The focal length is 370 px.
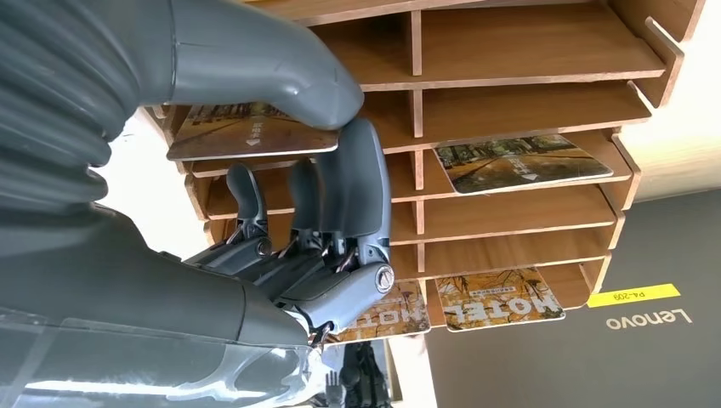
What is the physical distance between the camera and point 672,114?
0.934 ft

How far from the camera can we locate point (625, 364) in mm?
264

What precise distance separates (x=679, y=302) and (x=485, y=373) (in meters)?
0.167

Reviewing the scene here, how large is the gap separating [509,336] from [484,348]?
2.4 centimetres

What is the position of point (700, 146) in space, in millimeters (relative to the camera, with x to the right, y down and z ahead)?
(297, -54, 316)

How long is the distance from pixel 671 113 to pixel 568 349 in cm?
20.2

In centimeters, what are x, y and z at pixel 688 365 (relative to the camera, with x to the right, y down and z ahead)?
(23.1, 11.0, 25.5)

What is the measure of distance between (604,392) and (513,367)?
6.0 cm

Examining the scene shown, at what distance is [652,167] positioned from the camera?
13.13 inches

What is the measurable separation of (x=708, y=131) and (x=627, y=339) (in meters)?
0.187

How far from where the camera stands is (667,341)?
0.884 feet

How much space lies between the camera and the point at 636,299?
0.298 meters

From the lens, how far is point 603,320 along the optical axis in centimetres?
29.1

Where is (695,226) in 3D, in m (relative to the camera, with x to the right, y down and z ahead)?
(0.313, 0.016, 0.338)

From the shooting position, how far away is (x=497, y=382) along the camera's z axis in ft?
0.901

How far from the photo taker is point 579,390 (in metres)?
0.258

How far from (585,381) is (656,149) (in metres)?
0.208

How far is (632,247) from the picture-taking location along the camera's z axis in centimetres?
33.5
